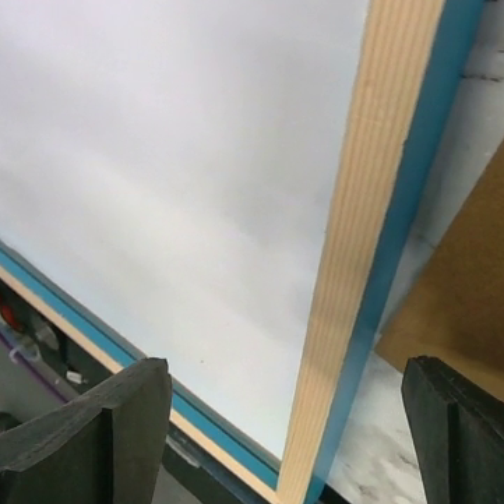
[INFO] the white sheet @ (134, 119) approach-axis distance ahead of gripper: 0.096 metres
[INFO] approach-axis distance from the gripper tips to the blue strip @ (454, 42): 0.024 metres
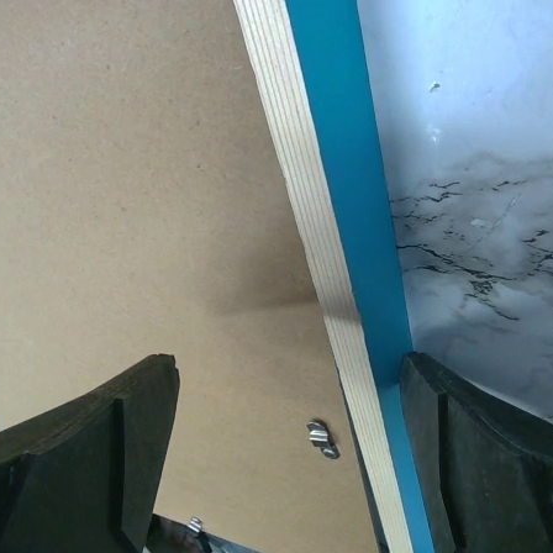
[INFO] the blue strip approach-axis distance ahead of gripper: 0.024 metres
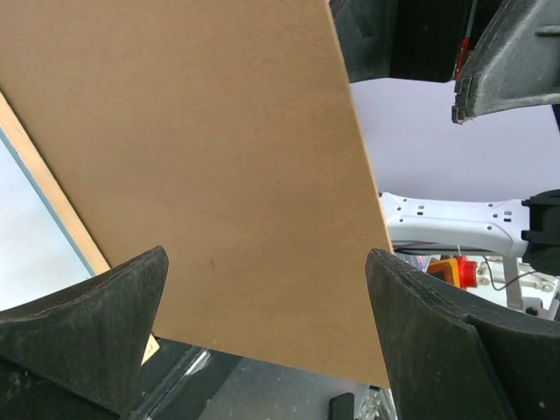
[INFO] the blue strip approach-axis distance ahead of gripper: 0.150 metres
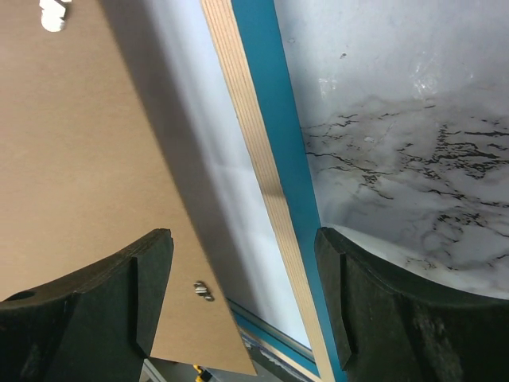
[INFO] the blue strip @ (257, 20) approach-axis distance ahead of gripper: 0.033 metres
